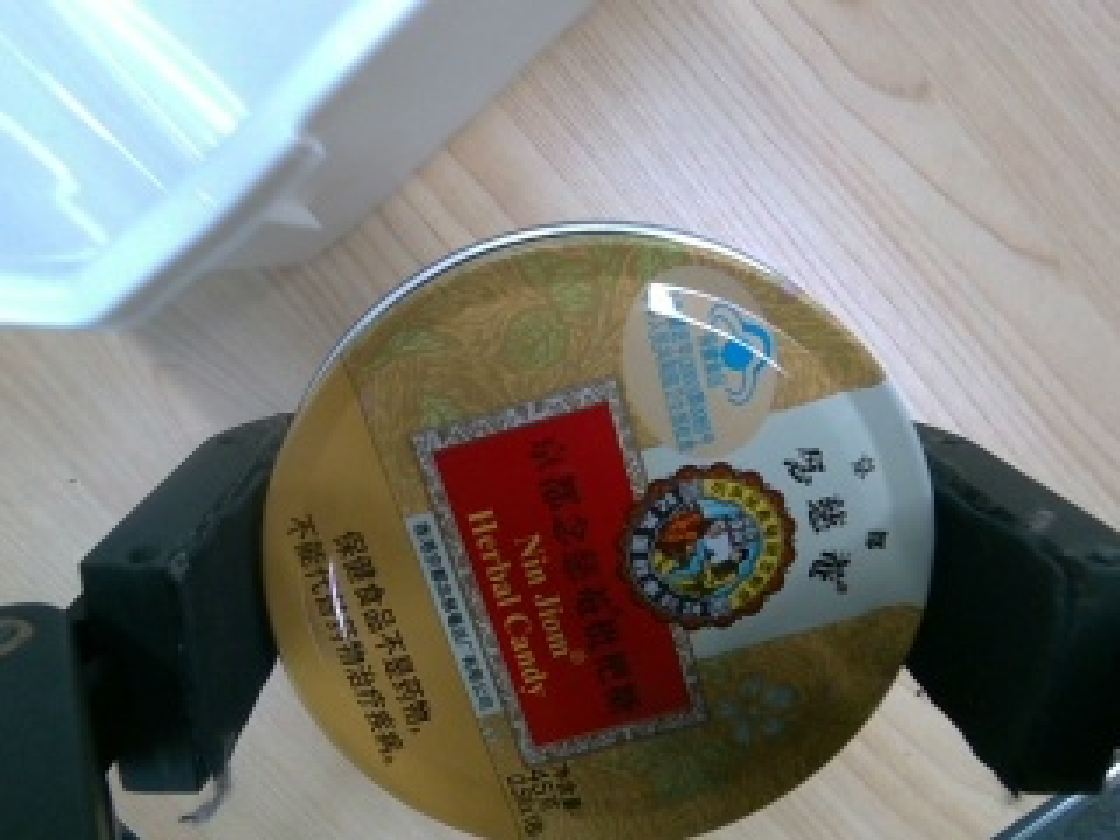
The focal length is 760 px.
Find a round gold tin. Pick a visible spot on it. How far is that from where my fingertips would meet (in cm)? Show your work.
Where the fingertips would meet: at (576, 463), depth ≈ 11.2 cm
Round gold tin: at (603, 530), depth ≈ 6.6 cm
Ahead = object depth - fingertip depth = 6.6 - 11.2 = -4.6 cm
Right of the fingertips ≈ -0.1 cm
Down from the fingertips ≈ 0.3 cm
Straight-line distance = √(ahead² + right² + down²) = √((-4.6)² + (-0.1)² + 0.3²) = 4.6 cm
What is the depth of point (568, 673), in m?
0.07
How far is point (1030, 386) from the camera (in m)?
0.23
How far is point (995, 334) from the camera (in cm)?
22.8
